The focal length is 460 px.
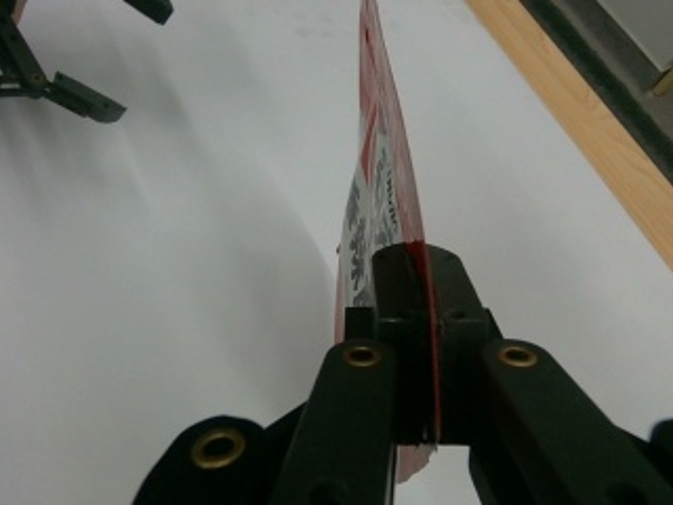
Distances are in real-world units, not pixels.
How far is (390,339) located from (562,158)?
15.13 inches

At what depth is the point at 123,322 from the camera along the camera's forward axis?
1.021 ft

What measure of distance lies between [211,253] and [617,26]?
1.494 m

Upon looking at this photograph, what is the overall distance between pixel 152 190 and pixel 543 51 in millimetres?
421

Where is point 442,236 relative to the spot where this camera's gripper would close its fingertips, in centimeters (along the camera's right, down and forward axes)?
(6.7, -1.9, 24.5)

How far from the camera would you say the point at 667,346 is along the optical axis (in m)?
0.332

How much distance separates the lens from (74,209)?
1.120 ft

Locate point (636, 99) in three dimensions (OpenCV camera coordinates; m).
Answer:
(0.885, -0.451, 1.274)

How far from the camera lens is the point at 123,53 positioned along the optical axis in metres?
0.404

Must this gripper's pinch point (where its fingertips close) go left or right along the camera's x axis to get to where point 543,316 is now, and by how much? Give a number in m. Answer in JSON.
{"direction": "right", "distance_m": 0.140}

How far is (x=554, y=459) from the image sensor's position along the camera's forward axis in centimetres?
4.9

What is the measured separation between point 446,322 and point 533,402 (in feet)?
0.072

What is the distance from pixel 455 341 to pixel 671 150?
4.893ft

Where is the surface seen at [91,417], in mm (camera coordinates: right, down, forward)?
(-147, 100, 287)

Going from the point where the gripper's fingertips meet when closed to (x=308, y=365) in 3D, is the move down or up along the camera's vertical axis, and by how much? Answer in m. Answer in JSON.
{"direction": "down", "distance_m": 0.069}

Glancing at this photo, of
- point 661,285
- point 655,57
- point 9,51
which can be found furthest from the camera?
point 655,57

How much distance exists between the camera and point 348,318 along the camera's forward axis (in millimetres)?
95

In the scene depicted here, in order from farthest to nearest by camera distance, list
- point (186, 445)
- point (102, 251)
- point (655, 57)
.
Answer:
point (655, 57), point (102, 251), point (186, 445)

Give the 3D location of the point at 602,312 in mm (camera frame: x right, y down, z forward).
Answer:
(207, 47, 340)

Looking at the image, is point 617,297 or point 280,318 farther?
point 617,297

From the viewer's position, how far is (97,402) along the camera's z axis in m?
0.290

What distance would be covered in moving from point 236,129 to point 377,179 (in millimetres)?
271

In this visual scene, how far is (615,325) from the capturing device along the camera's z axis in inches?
13.23

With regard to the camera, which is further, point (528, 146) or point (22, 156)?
point (528, 146)

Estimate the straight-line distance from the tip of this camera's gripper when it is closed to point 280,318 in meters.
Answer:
0.220

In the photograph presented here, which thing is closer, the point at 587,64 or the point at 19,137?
the point at 19,137

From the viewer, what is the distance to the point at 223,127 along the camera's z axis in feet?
1.253
